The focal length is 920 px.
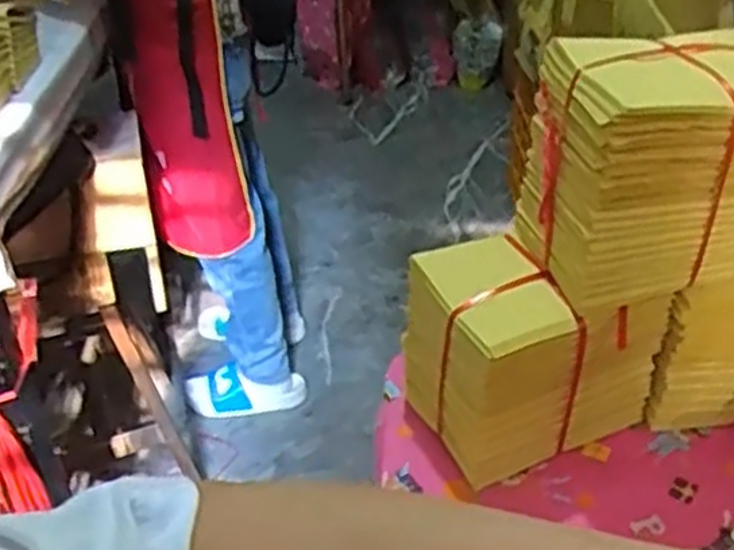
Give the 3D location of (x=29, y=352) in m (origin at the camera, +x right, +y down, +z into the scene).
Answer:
(-0.433, 0.099, 1.226)

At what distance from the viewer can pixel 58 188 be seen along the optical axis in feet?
4.694

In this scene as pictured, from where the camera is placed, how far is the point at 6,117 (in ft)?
3.575

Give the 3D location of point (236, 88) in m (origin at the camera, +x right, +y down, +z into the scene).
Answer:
(-0.222, -0.321, 1.583)

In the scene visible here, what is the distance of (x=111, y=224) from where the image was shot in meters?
1.576

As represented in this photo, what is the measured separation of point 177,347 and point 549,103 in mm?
1573

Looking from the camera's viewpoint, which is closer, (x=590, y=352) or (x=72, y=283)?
(x=590, y=352)

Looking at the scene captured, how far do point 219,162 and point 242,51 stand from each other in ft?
0.629

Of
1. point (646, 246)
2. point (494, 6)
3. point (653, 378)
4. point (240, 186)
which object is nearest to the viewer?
point (646, 246)

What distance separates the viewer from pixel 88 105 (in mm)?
1473

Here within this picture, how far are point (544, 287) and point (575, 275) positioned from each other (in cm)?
5.1

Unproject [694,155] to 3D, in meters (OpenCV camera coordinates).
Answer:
(0.212, -0.077, 0.575)

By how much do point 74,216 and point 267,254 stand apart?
41.3cm

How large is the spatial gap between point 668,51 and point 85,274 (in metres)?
1.039

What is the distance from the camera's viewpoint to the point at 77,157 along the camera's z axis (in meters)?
1.449

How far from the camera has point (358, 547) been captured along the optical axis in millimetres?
260

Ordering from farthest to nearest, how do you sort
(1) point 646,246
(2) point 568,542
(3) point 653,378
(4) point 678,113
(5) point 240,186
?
(5) point 240,186 > (3) point 653,378 > (1) point 646,246 > (4) point 678,113 > (2) point 568,542

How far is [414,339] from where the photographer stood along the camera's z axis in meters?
0.739

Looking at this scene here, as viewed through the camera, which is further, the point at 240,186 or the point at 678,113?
the point at 240,186

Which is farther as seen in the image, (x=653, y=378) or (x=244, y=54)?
(x=244, y=54)

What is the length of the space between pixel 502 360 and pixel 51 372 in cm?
157.2

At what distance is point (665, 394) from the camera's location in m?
0.700

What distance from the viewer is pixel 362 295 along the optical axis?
2.068 metres
